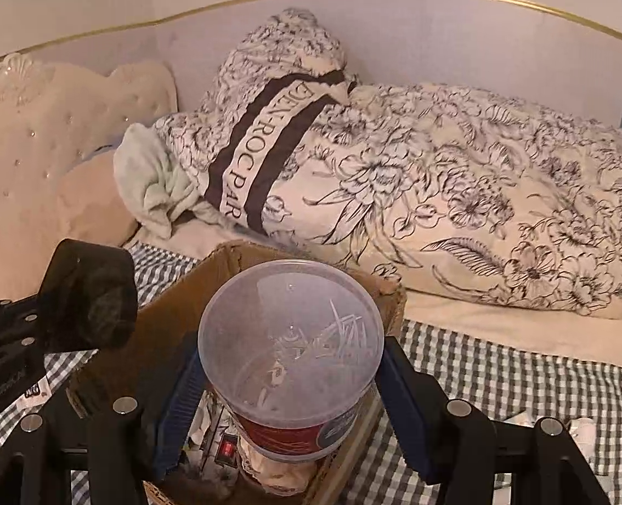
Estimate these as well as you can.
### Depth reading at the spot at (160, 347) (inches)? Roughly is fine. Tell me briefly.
Roughly 13 inches.

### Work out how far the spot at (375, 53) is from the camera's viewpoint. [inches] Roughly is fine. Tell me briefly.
Depth: 41 inches.

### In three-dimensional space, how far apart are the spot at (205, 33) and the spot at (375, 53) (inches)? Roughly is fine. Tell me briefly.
I'd say 32 inches.

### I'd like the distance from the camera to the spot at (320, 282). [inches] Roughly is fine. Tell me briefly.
Close to 4 inches.

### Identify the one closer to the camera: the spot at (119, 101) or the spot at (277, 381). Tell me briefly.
The spot at (277, 381) is nearer.

